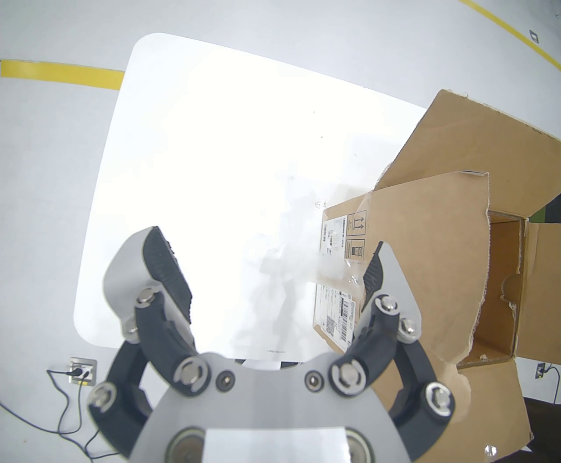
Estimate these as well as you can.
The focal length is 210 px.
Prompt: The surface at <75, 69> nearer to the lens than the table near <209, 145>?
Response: No

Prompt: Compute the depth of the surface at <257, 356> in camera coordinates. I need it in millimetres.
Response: Relative to the camera, the surface at <257, 356> sits at a depth of 392 millimetres.

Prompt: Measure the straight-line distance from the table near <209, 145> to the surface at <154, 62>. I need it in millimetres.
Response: The direct distance between the table near <209, 145> and the surface at <154, 62> works out to 194 millimetres.

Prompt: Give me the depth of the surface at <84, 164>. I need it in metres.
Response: Relative to the camera, the surface at <84, 164> sits at a depth of 0.888 metres.

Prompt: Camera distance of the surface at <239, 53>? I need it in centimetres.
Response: In this image, the depth of the surface at <239, 53> is roughly 40.6 centimetres.

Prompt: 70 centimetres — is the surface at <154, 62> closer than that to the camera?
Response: Yes

